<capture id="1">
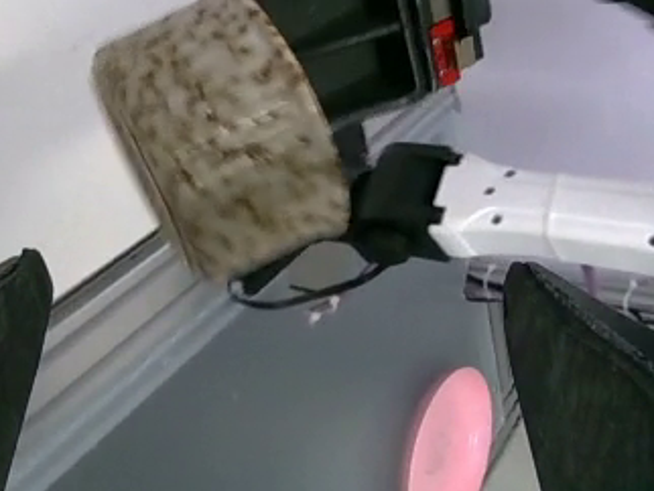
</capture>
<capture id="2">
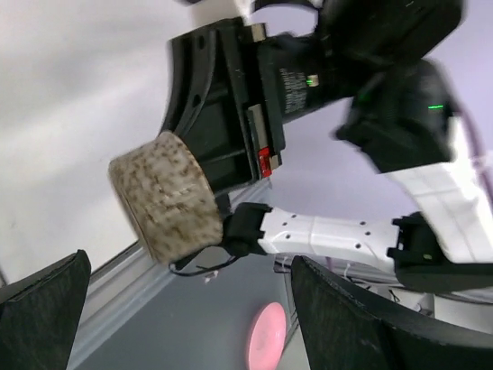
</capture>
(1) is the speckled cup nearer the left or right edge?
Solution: Left
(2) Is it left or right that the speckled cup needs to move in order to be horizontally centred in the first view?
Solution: Right
